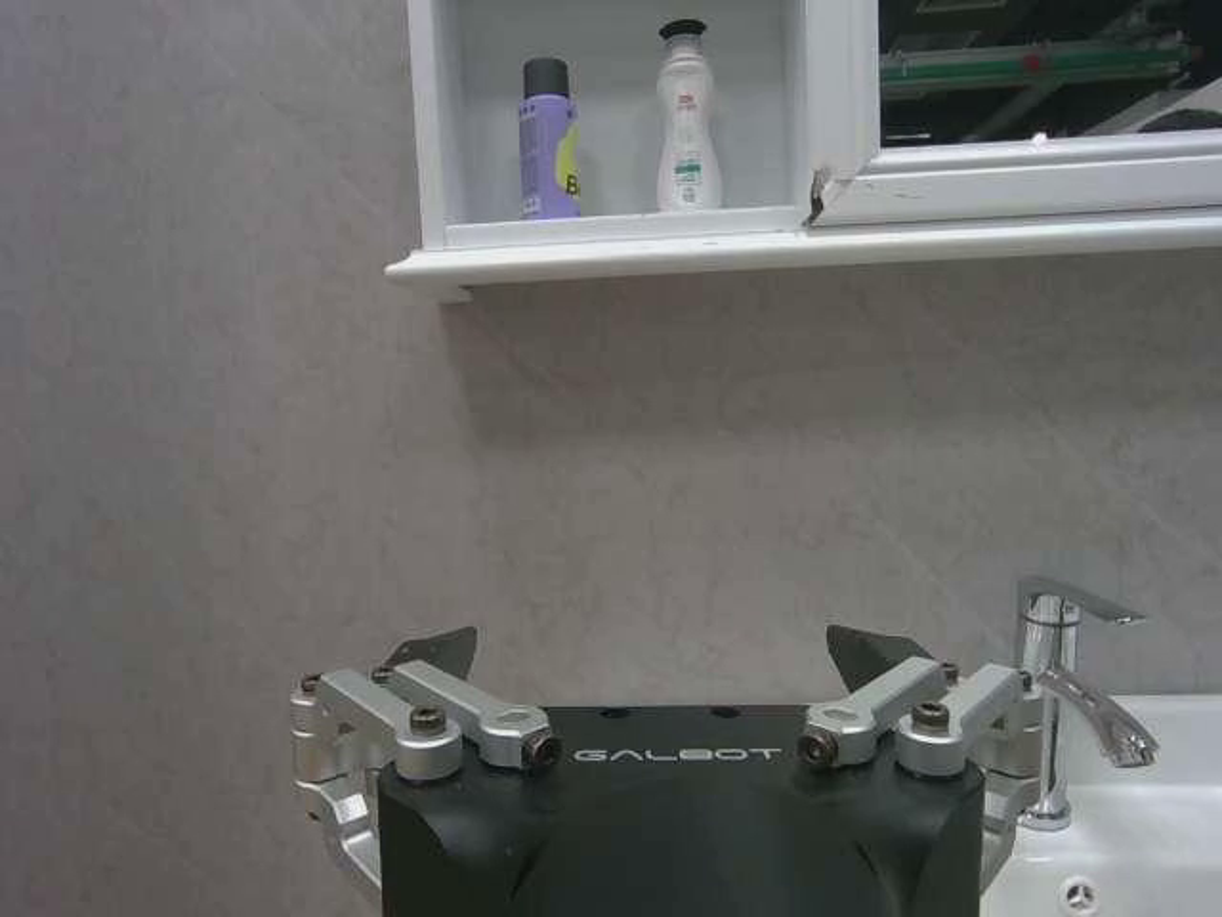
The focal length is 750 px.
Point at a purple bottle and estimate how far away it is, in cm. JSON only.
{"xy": [548, 113], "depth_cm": 55.2}
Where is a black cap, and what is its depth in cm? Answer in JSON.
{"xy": [545, 75], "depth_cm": 55.3}
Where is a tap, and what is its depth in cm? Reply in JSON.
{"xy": [1054, 606], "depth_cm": 54.1}
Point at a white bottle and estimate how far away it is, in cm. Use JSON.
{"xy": [690, 176], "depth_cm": 56.2}
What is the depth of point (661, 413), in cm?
64.3
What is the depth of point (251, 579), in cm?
69.2
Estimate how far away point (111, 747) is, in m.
0.72
